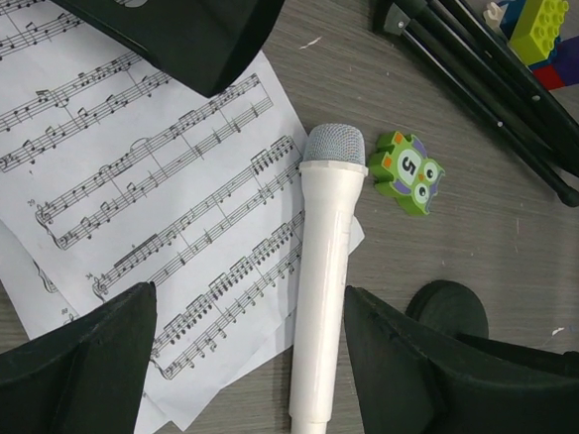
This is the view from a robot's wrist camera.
Does the gripper undershoot the white microphone at (x=333, y=168) with its fingertips when it advances 30 cm in its pointing direction?
=> No
Should the robot shift its gripper right or left to close the space between the gripper and the white microphone at (x=333, y=168)?
=> Right
Would the small green owl tile at (x=405, y=172) require a move to the left to line up with the stationary gripper?
=> Yes
